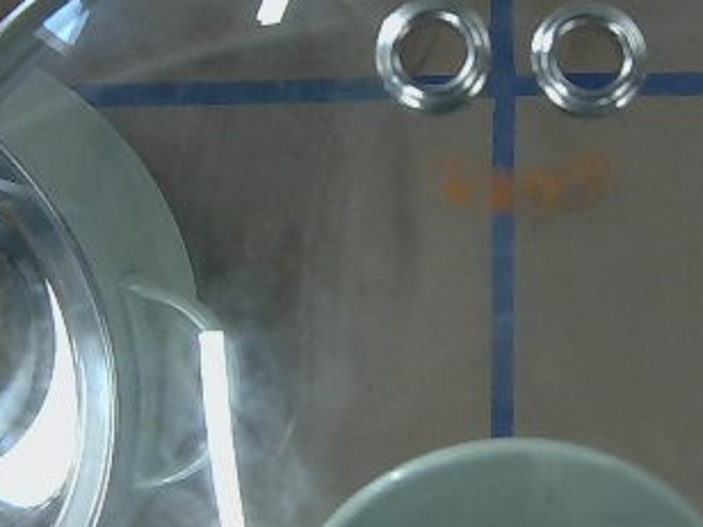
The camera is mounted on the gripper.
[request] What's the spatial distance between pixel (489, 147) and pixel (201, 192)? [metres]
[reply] Estimated: 0.125m.
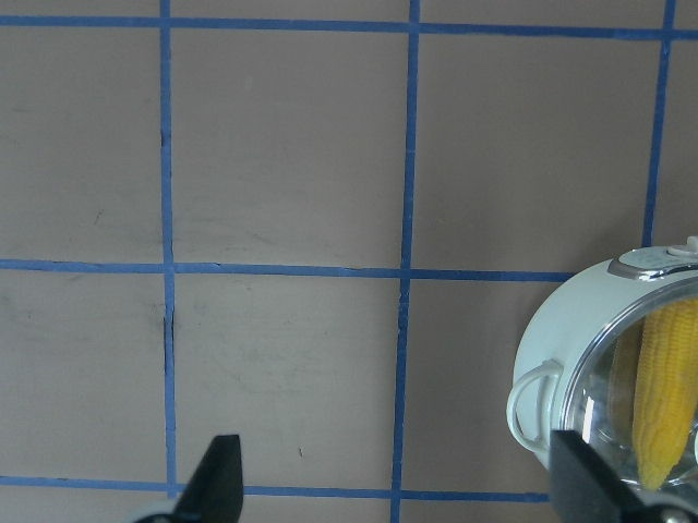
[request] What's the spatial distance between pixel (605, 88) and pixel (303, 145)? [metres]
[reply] Estimated: 0.299m.
